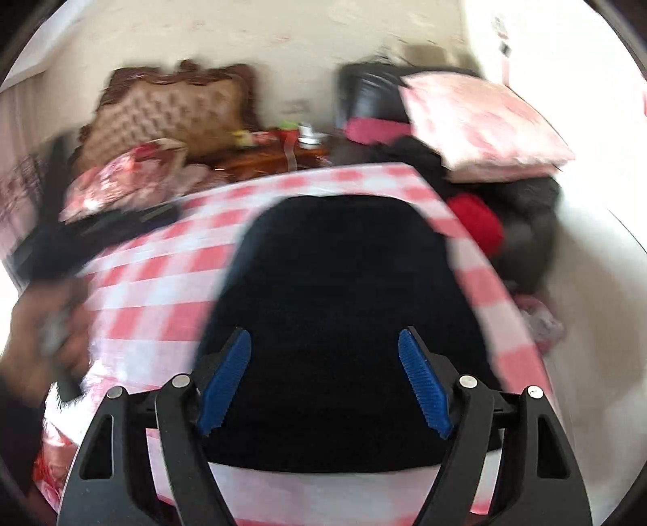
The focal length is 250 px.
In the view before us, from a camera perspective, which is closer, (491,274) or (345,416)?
(345,416)

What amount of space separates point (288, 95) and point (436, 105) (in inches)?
38.83

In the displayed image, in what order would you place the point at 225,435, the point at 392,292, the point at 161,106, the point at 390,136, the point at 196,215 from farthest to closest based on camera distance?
the point at 161,106 → the point at 390,136 → the point at 196,215 → the point at 392,292 → the point at 225,435

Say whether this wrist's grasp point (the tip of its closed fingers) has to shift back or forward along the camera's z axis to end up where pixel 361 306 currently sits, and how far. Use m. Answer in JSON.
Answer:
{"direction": "forward", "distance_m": 0.062}

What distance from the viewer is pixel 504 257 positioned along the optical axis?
66.2 centimetres

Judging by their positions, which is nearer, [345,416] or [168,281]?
[345,416]

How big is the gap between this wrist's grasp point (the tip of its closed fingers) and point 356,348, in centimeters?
4.7

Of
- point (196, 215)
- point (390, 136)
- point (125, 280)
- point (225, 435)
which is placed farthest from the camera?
point (390, 136)

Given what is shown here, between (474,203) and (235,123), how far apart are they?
140.9 centimetres

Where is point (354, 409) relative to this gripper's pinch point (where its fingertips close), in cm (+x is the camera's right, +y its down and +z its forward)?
(1.7, 5.4, 1.3)

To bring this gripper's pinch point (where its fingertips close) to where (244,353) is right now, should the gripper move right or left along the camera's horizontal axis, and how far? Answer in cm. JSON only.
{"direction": "left", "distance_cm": 3.8}

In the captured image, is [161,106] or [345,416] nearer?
[345,416]

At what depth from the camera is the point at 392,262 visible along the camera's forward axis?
0.219m

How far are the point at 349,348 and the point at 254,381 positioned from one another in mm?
71

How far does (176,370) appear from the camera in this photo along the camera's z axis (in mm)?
200

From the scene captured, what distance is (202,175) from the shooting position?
4.559 ft

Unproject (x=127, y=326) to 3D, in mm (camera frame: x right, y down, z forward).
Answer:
(-265, 76, 245)

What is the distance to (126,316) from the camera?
0.848 feet

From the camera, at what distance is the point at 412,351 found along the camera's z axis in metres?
0.097

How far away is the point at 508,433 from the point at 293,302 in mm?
173

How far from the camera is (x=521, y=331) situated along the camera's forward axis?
185 mm

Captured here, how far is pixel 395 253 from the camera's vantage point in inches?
8.93

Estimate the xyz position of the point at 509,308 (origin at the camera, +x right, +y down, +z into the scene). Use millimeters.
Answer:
(192, 41, 207)

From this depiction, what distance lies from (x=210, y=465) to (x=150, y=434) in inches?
2.86

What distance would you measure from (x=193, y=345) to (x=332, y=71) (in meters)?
1.561

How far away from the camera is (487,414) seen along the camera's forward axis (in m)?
0.052

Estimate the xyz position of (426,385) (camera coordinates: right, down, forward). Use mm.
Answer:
(36, 42, 78)
